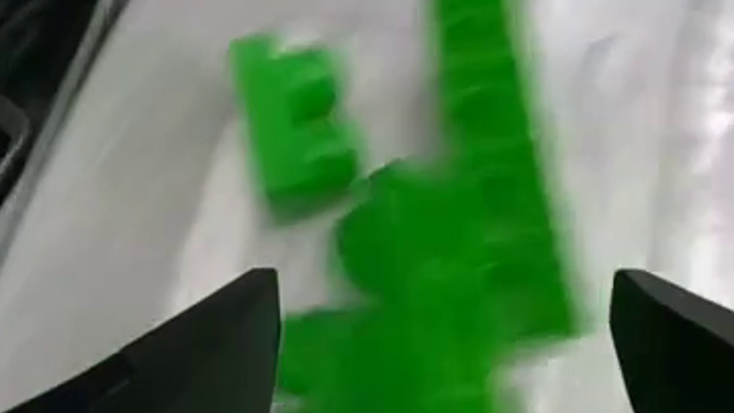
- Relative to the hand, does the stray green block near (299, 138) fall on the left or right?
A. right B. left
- B
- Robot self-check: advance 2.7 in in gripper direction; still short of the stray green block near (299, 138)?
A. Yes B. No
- A
